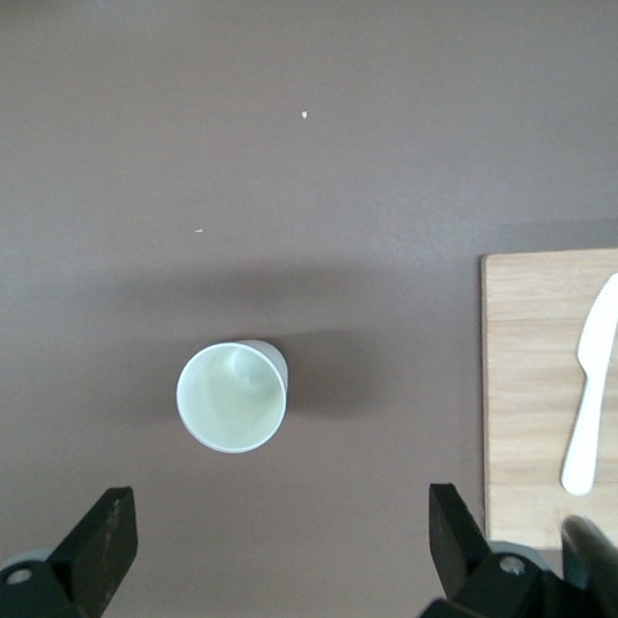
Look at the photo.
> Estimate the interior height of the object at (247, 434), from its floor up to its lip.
7.5 cm
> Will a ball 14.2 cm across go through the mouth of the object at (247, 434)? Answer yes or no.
no
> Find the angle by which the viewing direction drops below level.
82°
